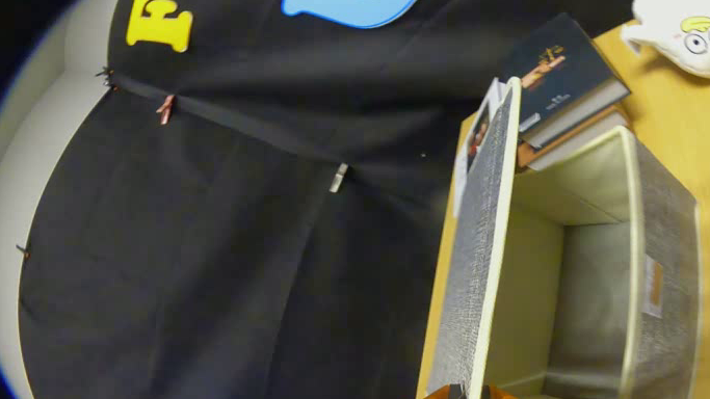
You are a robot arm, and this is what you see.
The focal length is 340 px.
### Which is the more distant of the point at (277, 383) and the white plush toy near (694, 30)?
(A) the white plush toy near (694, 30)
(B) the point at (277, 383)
B

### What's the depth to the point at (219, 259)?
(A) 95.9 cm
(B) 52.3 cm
A

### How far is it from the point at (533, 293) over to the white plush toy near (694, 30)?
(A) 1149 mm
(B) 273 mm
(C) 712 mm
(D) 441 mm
D

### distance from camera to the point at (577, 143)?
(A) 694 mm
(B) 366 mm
B

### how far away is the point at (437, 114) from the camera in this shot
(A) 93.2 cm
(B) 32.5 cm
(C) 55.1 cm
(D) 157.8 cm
A

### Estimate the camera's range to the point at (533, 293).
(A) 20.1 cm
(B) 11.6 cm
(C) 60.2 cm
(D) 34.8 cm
D

